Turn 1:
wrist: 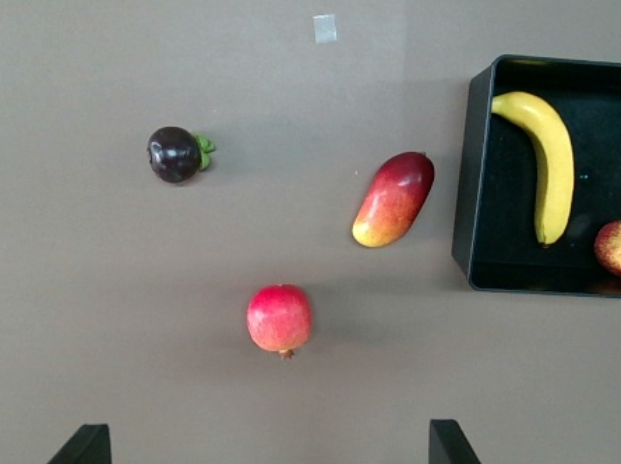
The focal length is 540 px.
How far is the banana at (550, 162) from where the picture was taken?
0.606 m

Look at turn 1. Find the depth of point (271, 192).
0.642 m

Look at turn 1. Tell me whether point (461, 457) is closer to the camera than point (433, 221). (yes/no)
yes

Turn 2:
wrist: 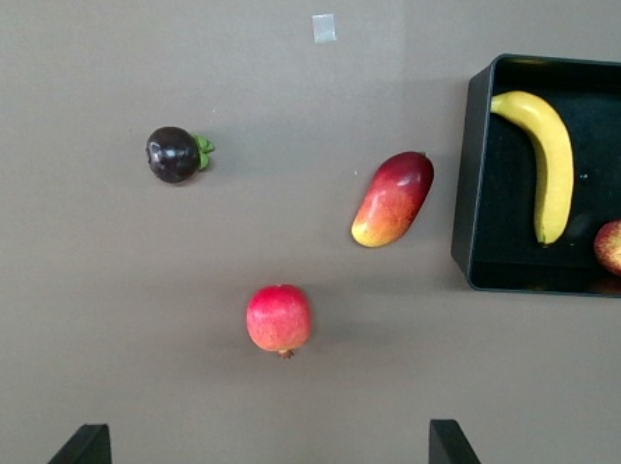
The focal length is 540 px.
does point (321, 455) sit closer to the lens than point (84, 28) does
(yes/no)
no

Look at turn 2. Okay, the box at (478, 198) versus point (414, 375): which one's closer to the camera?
the box at (478, 198)

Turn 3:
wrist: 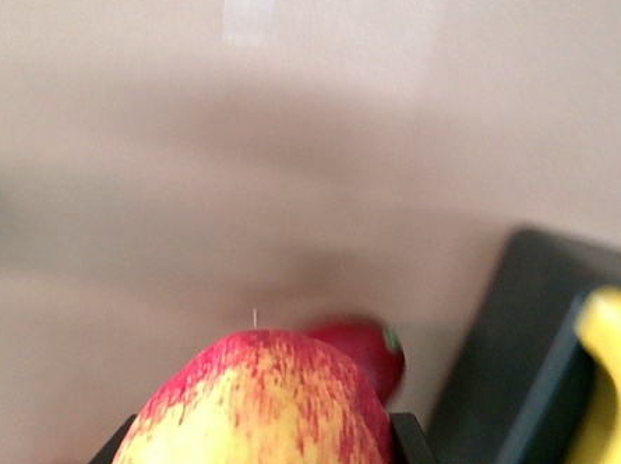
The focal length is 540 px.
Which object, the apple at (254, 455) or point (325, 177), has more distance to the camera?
point (325, 177)

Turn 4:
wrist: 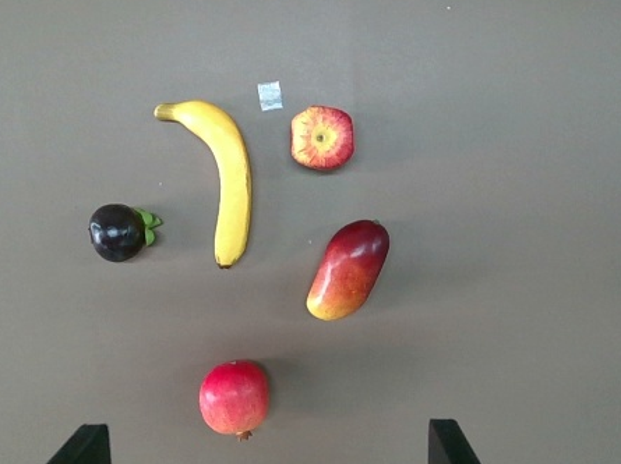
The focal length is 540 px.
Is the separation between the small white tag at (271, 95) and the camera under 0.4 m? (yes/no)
no

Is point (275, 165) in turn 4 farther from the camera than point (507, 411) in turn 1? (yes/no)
no

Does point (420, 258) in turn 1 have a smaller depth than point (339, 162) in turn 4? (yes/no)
no

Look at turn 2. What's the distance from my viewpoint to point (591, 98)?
0.632 m

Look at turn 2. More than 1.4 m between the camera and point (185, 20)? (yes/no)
no

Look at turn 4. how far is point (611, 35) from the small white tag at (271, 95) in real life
0.380 m

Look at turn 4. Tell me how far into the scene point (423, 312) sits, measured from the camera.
0.628 m

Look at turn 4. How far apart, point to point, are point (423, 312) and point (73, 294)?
0.405 m

